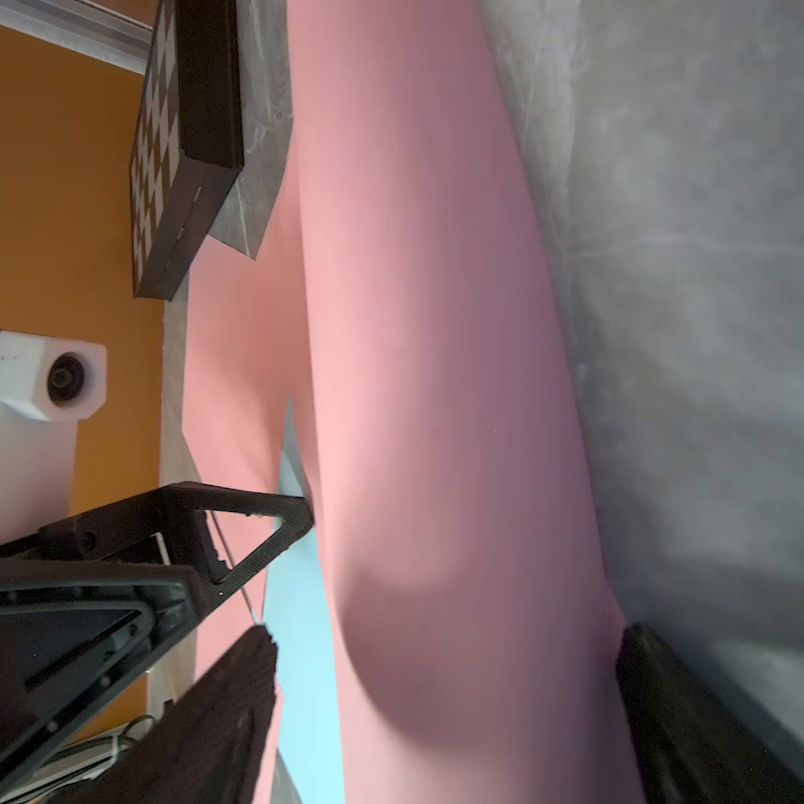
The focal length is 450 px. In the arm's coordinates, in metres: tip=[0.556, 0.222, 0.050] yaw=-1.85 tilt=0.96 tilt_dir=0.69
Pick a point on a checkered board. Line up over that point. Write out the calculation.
Checkered board: at (187, 160)
Going straight down, the gripper lands at: (554, 602)
Error right in the picture ≈ -0.269 m
Error up in the picture ≈ 0.198 m
Picture right, in the arm's axes = (cos(yaw), sin(yaw)) = (cos(-1.85), sin(-1.85)) = (-0.276, -0.961)
Picture up, in the arm's axes = (-sin(yaw), cos(yaw)) = (0.961, -0.276)
Move = error right * picture right + error up * picture up = -0.269 * (-0.276, -0.961) + 0.198 * (0.961, -0.276) = (0.265, 0.204) m
New position = tip + move = (0.556, 0.222) + (0.265, 0.204) = (0.821, 0.426) m
Length of the move = sqrt(0.265^2 + 0.204^2) = 0.334 m
Lined up before moving (within 0.02 m)? 0.334 >= 0.02, so no
